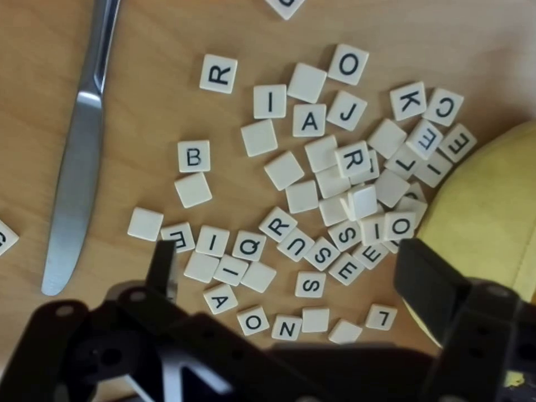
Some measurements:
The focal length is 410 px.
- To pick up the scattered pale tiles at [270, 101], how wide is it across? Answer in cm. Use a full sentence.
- Measured across, the scattered pale tiles at [270, 101] comes to 1.9 centimeters.
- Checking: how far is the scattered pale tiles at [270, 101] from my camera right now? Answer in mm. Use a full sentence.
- The scattered pale tiles at [270, 101] has a depth from the camera of 237 millimeters.
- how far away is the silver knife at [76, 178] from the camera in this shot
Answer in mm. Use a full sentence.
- In camera coordinates, the silver knife at [76, 178] has a depth of 245 millimeters.
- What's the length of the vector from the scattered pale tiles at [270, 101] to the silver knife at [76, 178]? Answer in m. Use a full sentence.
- As the crow flies, the scattered pale tiles at [270, 101] to the silver knife at [76, 178] is 0.123 meters.
